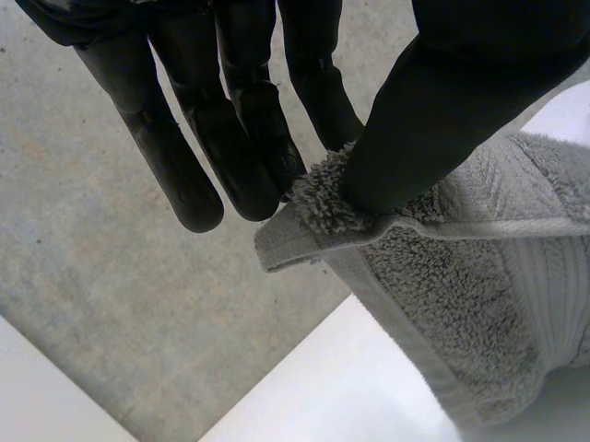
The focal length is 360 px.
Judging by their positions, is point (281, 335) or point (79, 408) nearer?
point (79, 408)

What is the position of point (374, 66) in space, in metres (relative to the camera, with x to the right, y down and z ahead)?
(0.168, -0.336, 0.767)

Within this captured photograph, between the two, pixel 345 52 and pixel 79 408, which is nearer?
pixel 79 408

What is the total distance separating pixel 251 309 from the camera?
71.6 cm

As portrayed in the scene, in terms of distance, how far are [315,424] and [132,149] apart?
54.7 centimetres

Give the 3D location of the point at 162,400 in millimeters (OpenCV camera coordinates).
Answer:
(-252, 333, 679)

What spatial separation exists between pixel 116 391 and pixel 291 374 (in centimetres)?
32.3

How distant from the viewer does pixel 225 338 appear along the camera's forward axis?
70.5 cm

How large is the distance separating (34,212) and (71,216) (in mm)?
58

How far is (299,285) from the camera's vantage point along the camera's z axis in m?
0.740

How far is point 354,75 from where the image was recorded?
0.756 m

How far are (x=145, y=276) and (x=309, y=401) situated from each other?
0.364m

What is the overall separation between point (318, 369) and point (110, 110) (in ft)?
1.908

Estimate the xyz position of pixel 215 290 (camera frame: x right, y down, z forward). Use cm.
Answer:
(-15.5, 12.8, 69.8)

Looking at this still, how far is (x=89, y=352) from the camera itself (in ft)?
2.115

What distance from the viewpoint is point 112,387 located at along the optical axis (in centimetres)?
65.6

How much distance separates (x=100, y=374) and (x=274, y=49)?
0.695m

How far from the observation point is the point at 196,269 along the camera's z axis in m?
0.687

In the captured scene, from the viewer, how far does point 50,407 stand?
1.780 feet

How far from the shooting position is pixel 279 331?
732 mm
